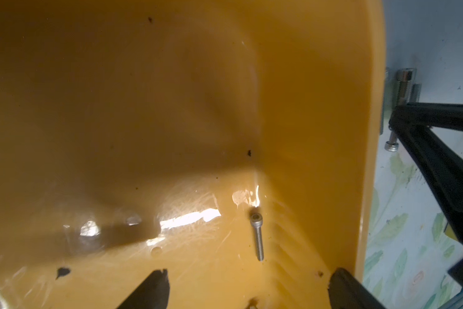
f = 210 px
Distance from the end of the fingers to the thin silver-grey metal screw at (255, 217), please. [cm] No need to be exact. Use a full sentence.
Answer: From the end effector fingertips to the thin silver-grey metal screw at (255, 217) it is 5 centimeters.
